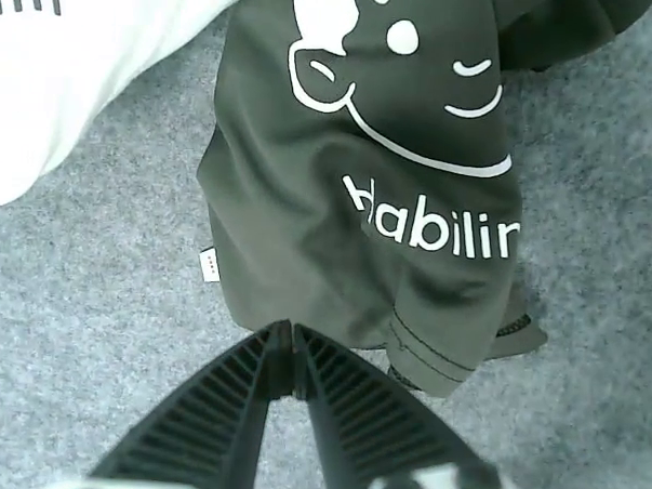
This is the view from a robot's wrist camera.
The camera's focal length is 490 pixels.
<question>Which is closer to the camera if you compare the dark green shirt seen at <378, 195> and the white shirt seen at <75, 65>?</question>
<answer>The white shirt sits closer.</answer>
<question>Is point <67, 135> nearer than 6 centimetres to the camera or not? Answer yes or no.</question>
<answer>No</answer>
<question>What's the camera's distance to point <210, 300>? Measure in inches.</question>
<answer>Its depth is about 7.6 inches.</answer>
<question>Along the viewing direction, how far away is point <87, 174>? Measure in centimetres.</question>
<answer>18.0 centimetres from the camera.</answer>
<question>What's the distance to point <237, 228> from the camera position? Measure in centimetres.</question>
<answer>Around 17.2 centimetres.</answer>
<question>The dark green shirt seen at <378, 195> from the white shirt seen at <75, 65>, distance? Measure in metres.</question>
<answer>Straight line: 0.093 metres.</answer>
